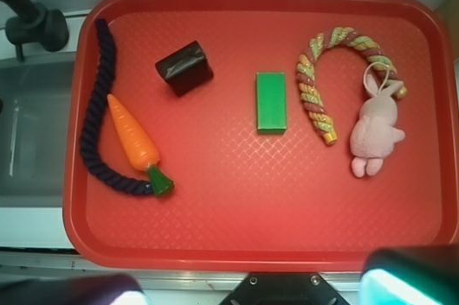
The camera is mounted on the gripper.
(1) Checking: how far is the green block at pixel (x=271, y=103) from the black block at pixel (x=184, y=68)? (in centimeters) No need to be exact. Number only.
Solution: 9
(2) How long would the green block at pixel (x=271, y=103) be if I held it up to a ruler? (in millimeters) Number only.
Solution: 61
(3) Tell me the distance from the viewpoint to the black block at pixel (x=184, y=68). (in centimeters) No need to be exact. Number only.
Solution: 26
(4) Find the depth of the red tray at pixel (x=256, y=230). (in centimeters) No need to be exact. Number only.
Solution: 29
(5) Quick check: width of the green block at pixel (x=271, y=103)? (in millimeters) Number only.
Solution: 29
